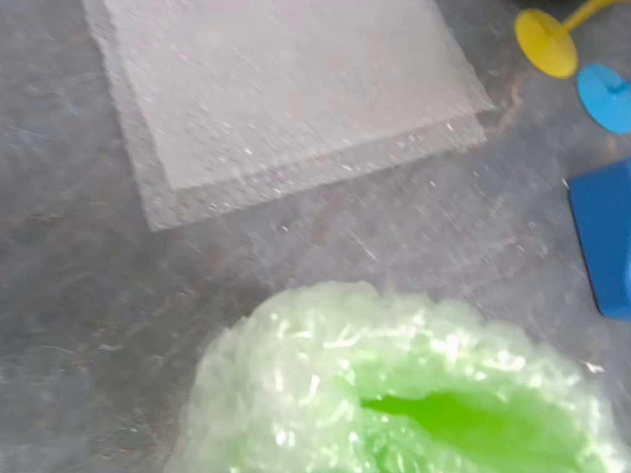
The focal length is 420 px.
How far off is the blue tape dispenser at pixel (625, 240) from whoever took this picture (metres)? 0.389 m
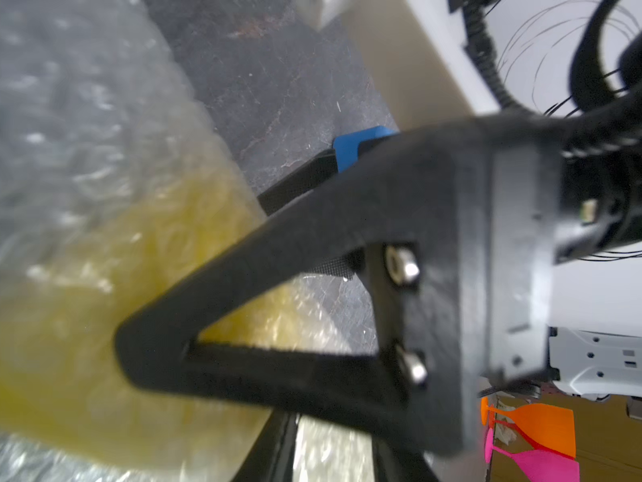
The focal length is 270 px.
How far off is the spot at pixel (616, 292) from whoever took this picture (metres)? 0.489 m
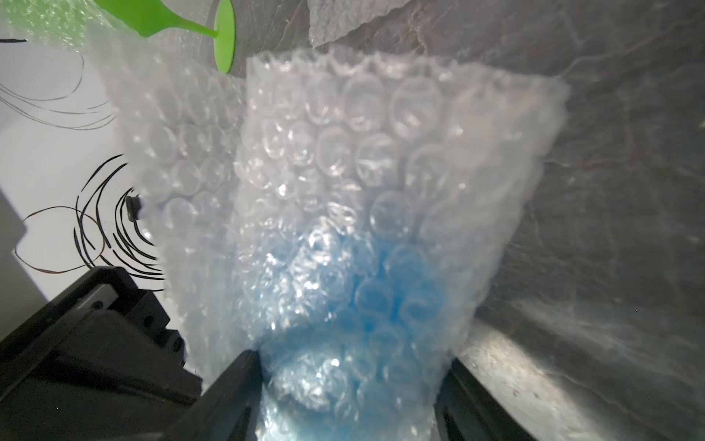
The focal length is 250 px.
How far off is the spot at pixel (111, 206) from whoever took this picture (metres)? 0.511 m
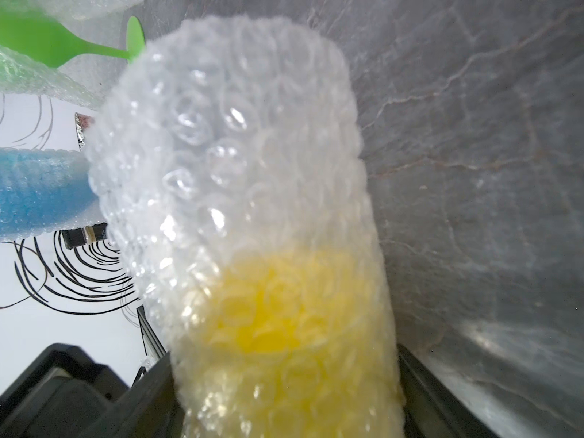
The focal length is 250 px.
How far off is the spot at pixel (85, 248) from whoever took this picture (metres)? 0.545 m
